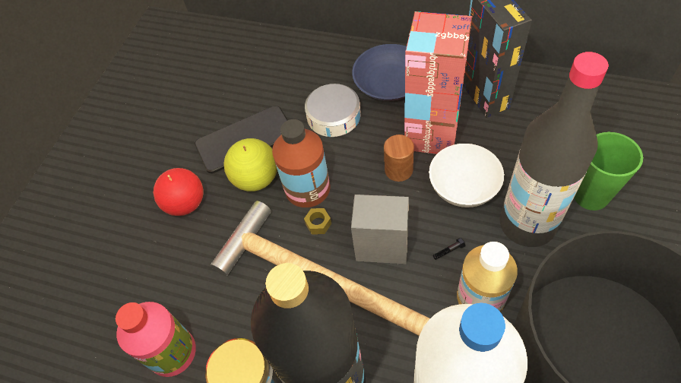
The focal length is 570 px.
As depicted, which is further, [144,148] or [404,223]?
[144,148]

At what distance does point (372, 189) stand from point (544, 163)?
0.28m

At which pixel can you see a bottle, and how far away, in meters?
[487,276], 0.630 meters

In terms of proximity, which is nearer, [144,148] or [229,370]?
[229,370]

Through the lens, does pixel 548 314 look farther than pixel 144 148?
No

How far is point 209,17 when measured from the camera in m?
1.06

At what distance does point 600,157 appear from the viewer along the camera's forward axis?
0.76m

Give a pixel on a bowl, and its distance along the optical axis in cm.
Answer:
(381, 72), 93.9 cm

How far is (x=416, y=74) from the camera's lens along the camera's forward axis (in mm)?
716

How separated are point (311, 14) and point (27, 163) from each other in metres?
1.08

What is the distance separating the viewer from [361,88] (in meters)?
0.89

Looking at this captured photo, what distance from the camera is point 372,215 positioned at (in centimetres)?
69.3

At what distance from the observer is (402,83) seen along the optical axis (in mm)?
922

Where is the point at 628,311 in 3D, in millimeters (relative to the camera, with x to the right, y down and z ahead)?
(352, 146, 696)

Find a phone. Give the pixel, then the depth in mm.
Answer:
(238,131), 895 mm

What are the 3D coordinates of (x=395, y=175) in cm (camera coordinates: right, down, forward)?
(7.9, -2.2, 81.6)

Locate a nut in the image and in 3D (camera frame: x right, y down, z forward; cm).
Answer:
(315,215), at (-3.5, 3.4, 80.2)

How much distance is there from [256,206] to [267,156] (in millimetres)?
72

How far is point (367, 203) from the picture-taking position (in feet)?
2.31

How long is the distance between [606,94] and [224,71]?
2.034 ft

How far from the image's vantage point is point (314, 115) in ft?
2.83
